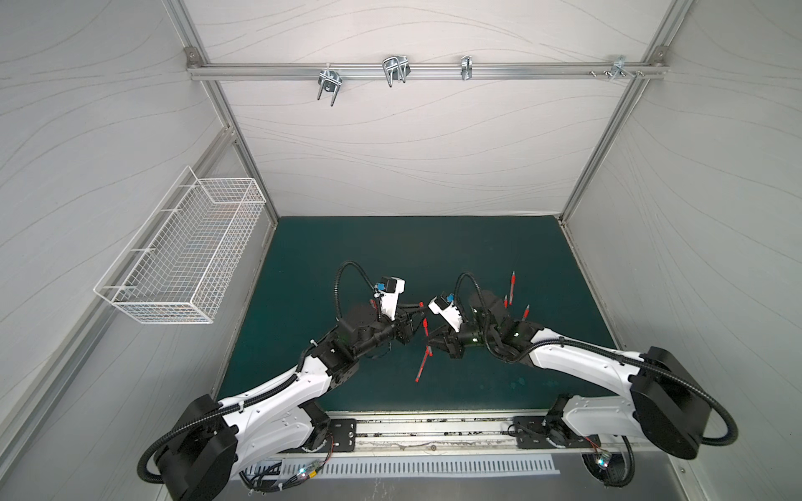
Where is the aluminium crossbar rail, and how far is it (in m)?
(195, 71), 0.787 m
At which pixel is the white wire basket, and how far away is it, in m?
(182, 263), 0.700 m
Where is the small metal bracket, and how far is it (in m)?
(467, 73), 0.797 m
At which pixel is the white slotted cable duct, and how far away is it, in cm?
(285, 468), 71.1 cm
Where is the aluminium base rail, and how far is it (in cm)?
(379, 434), 76.5 cm
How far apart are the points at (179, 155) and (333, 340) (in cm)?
59.9
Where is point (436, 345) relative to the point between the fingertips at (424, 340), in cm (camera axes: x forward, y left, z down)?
-1.9, -2.8, 0.4
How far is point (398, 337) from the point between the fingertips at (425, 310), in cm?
10.4
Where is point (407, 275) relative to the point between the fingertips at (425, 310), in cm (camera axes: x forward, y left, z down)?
-4.7, 4.4, -9.2
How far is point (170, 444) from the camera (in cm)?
42.6
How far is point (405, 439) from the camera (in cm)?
75.7
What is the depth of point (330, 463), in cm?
71.8
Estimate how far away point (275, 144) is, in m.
1.008
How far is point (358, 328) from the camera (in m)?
0.583
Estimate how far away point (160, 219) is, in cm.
67.8
